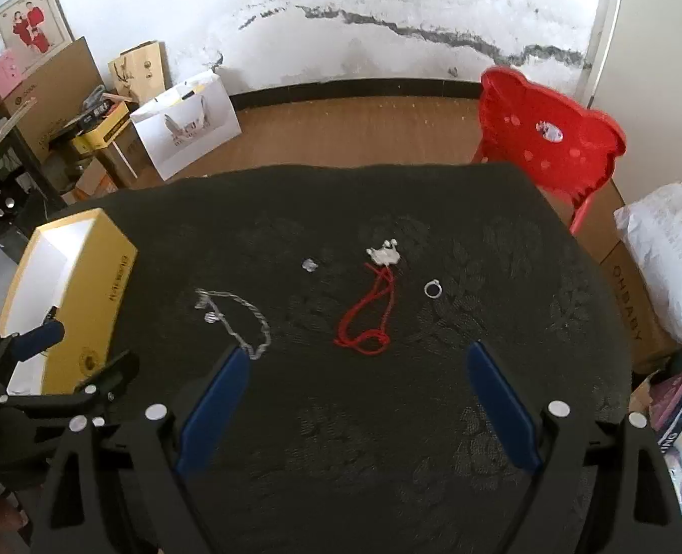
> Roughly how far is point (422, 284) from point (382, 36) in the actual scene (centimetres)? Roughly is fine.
around 136 cm
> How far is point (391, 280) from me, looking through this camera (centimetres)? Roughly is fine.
around 35 cm
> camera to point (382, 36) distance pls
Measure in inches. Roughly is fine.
around 43 in
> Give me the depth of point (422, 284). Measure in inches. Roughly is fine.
around 14 in
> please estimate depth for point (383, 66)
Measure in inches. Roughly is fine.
around 49 in
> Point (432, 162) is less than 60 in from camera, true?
yes
